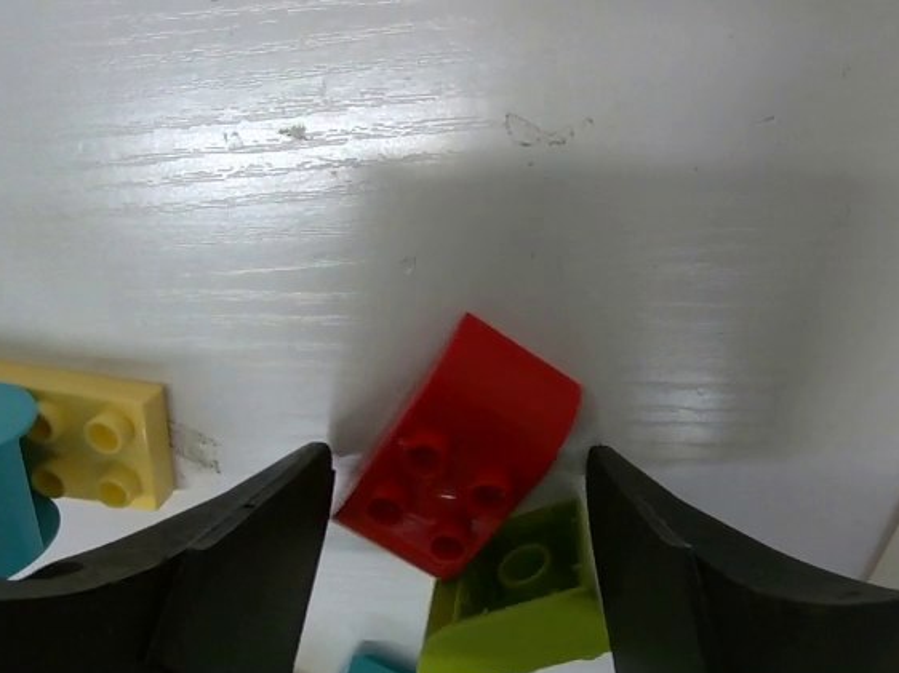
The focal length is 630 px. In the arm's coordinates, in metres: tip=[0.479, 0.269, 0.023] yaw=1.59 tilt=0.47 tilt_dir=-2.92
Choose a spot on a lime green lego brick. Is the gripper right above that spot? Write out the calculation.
Lime green lego brick: pixel (522, 614)
Spot straight below the gripper: (456, 459)
Gap right in the image ≈ 0.018 m
Gap up in the image ≈ -0.020 m
Image right, in the arm's axes = (cos(yaw), sin(yaw)) = (cos(1.59), sin(1.59)) = (-0.019, 1.000)
Image up, in the arm's axes = (-sin(yaw), cos(yaw)) = (-1.000, -0.019)
Move = gap right · image right + gap up · image up = 0.018 · (-0.019, 1.000) + (-0.020) · (-1.000, -0.019) = (0.020, 0.018) m
New position = tip + move = (0.479, 0.269) + (0.020, 0.018) = (0.499, 0.287) m
Length of the move = √(0.020² + 0.018²) = 0.027 m
Lined up (within 0.02 m)? 0.027 ≥ 0.02, so no
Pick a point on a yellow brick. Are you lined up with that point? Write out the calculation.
Yellow brick: pixel (95, 446)
Spot straight below the gripper: (456, 459)
Gap right in the image ≈ -0.082 m
Gap up in the image ≈ 0.006 m
Image right, in the arm's axes = (cos(yaw), sin(yaw)) = (cos(1.59), sin(1.59)) = (-0.019, 1.000)
Image up, in the arm's axes = (-sin(yaw), cos(yaw)) = (-1.000, -0.019)
Move = gap right · image right + gap up · image up = -0.082 · (-0.019, 1.000) + 0.006 · (-1.000, -0.019) = (-0.004, -0.082) m
New position = tip + move = (0.479, 0.269) + (-0.004, -0.082) = (0.475, 0.187) m
Length of the move = √((-0.004)² + (-0.082)²) = 0.082 m
Lined up (within 0.02 m)? 0.082 ≥ 0.02, so no
